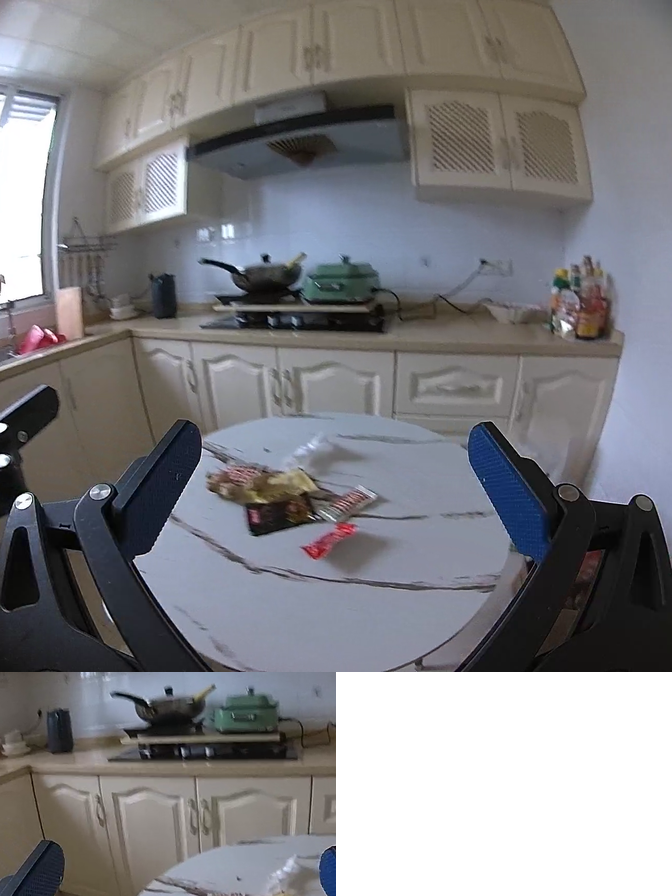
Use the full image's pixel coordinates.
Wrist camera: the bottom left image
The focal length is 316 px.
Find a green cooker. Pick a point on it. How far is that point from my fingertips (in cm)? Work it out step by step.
Where the fingertips would meet: pixel (187, 839), depth ≈ 13.1 cm
Green cooker: pixel (244, 713), depth ≈ 117.2 cm
Ahead = object depth − fingertip depth = 117.2 − 13.1 = 104.1 cm
Right of the fingertips ≈ 21.1 cm
Down from the fingertips ≈ -20.1 cm
Total distance = √(ahead² + right² + down²) = √(104.1² + 21.1² + (-20.1)²) = 108.1 cm
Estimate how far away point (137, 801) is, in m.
1.24
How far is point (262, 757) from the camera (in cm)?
114.9
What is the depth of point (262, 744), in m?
1.18
